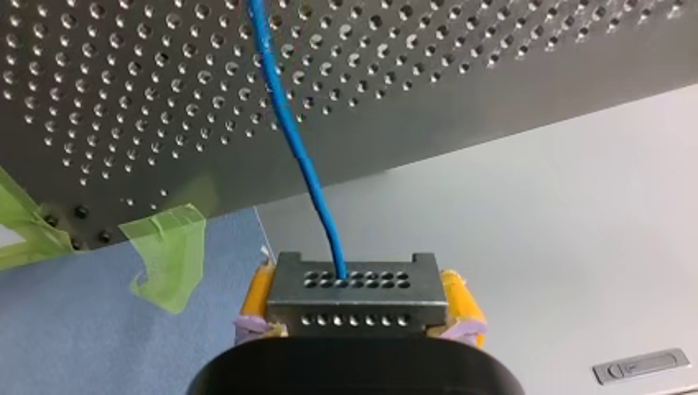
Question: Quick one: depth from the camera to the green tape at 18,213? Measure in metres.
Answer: Looks like 0.399 meters.

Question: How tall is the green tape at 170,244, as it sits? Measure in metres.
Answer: Its top is 0.055 meters up.

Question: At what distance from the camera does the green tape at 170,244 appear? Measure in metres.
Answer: Maybe 0.419 meters.

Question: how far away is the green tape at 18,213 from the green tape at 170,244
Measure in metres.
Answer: Roughly 0.119 meters.

